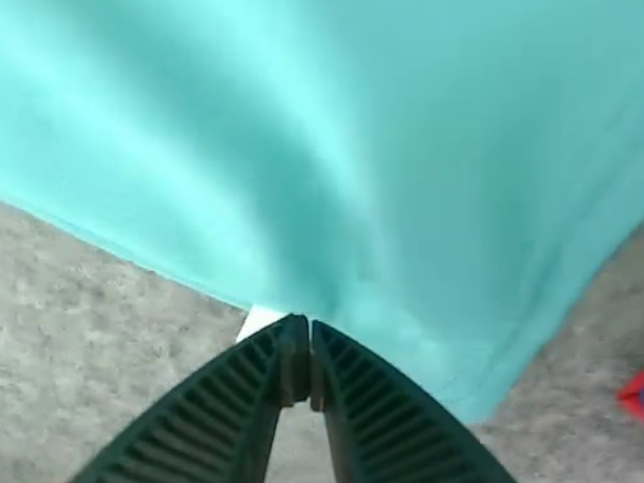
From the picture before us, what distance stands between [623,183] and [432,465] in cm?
7.4

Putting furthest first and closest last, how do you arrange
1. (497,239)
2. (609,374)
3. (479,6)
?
(609,374) → (497,239) → (479,6)

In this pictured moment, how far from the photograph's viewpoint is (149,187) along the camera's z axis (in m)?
0.13

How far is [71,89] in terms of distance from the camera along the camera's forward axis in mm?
123

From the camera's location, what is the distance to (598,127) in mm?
114

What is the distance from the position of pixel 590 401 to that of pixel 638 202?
0.222 ft

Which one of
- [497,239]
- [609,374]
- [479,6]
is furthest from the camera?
[609,374]

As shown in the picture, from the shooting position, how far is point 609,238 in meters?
0.13

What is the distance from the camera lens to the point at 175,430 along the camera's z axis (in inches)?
3.69

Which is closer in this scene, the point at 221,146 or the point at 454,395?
the point at 221,146

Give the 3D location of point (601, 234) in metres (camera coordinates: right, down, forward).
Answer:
(0.063, -0.002, 0.127)

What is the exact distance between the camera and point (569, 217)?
123 mm

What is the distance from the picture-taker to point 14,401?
0.20 metres

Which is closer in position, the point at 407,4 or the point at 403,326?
the point at 407,4

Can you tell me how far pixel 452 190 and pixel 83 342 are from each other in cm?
12.3

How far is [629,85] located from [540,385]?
3.46 inches

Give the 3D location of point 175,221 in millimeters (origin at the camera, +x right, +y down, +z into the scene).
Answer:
(-34, -5, 136)

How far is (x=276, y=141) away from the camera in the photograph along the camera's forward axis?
0.401ft

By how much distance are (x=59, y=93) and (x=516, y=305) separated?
0.372 ft

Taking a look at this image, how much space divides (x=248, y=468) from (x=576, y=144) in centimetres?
8.8

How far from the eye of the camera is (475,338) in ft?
0.47

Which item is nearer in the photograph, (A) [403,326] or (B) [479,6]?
(B) [479,6]

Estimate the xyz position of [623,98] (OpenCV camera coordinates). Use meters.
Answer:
(0.059, -0.028, 0.110)
